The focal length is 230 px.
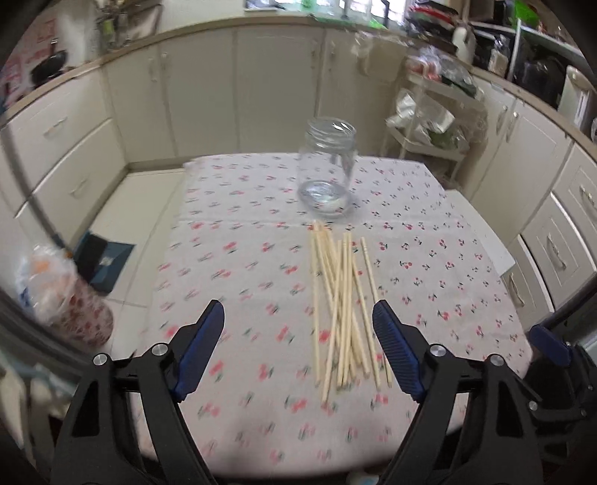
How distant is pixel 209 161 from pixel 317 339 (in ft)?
1.229

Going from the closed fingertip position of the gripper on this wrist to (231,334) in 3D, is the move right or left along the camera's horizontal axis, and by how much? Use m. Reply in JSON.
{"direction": "left", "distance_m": 0.066}

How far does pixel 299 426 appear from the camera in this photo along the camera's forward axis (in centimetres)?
15.8

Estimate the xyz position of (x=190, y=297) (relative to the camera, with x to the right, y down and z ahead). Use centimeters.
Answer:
(-12.0, 6.3, 23.5)

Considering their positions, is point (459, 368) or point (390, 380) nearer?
point (459, 368)

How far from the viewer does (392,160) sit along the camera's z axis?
464 millimetres

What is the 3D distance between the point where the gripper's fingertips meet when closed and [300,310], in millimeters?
115

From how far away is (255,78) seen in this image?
817mm

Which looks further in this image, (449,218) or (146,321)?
(449,218)

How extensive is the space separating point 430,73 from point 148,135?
138.2 cm

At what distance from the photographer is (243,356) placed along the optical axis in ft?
0.658

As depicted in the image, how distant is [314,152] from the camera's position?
28.7 cm

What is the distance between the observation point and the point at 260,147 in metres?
1.109

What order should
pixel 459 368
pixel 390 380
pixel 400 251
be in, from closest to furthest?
1. pixel 459 368
2. pixel 390 380
3. pixel 400 251

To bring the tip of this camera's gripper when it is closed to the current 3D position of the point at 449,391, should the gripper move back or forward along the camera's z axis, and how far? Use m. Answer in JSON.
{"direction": "back", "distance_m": 0.088}

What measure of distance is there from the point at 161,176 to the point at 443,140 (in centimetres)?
143.6

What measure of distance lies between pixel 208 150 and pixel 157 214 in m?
0.439

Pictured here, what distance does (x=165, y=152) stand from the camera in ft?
3.535

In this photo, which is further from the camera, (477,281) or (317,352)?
(477,281)

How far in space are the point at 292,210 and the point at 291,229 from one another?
0.038m

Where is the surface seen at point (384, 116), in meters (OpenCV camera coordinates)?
(0.419, -0.605, 0.929)

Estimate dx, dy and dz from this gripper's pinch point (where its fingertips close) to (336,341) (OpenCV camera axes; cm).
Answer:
(4.1, 6.7, 8.7)

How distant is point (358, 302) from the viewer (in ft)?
0.820

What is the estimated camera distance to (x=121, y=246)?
2.509 ft

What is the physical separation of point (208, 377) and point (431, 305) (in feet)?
0.878

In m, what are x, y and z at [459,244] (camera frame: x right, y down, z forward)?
(0.275, 0.003, 0.319)

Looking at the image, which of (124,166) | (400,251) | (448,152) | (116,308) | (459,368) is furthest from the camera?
(124,166)
